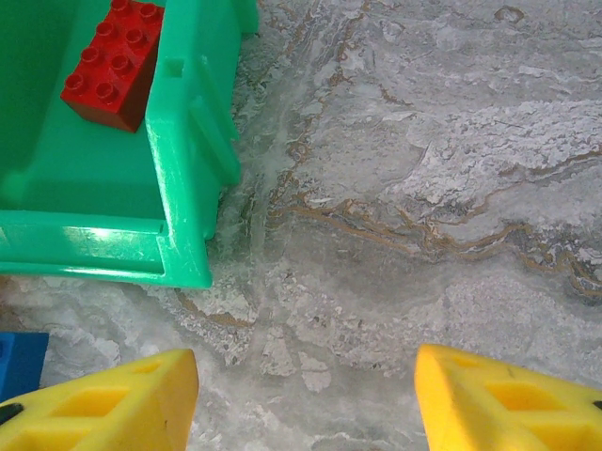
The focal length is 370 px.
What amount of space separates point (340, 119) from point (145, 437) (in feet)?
0.515

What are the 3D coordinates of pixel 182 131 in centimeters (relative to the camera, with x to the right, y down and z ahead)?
(-3.4, -2.7, 10.3)

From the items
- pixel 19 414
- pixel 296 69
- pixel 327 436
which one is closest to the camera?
pixel 19 414

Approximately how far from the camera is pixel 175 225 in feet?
0.392

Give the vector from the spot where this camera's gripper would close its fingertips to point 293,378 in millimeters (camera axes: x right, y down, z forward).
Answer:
(-5, 28, 58)

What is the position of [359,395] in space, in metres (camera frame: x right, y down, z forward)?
(0.023, 0.068, 0.148)

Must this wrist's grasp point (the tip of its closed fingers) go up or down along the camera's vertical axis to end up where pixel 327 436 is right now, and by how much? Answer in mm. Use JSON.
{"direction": "down", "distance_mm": 48}

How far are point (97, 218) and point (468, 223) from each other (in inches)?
5.97

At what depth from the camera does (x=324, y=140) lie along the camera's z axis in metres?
0.182

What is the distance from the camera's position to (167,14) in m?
0.110

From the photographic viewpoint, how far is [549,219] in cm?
16.2

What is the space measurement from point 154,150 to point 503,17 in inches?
7.73

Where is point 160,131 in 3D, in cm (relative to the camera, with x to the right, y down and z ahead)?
(-3.9, -2.6, 10.1)

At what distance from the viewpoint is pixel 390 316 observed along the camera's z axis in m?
0.156

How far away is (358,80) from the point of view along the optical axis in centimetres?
19.0

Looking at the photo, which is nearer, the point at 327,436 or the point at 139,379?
the point at 139,379

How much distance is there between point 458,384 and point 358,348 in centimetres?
8.6

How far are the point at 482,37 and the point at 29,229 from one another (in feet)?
0.741

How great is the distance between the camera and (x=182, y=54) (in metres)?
0.106

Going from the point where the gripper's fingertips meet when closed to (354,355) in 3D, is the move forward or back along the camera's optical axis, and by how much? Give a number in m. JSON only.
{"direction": "forward", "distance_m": 0.059}

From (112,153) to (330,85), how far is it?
0.117 m

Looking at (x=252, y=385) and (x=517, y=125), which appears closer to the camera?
(x=252, y=385)

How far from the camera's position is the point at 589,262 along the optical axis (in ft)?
0.510

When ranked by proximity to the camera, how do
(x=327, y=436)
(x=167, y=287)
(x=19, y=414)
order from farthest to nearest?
(x=167, y=287), (x=327, y=436), (x=19, y=414)

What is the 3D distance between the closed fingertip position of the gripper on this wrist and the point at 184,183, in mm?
63

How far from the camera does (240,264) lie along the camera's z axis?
0.548ft
